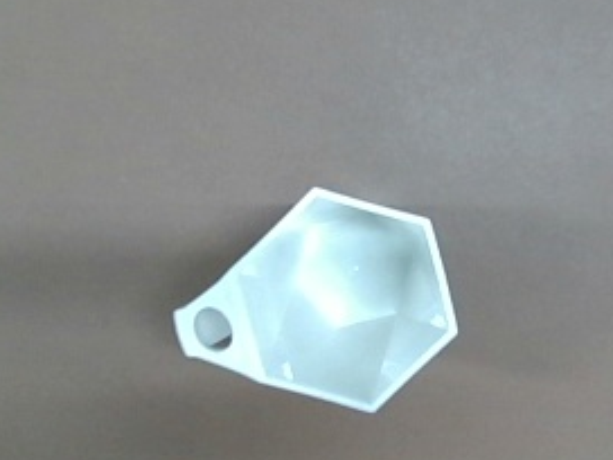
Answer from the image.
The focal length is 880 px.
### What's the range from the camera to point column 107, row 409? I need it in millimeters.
Roughly 438mm

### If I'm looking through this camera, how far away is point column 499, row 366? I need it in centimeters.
Roughly 41.5cm

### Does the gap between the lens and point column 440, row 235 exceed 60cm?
No

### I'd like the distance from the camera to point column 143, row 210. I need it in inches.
Roughly 16.8in

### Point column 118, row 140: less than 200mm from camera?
No

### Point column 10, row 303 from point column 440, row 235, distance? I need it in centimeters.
Roughly 20.9cm

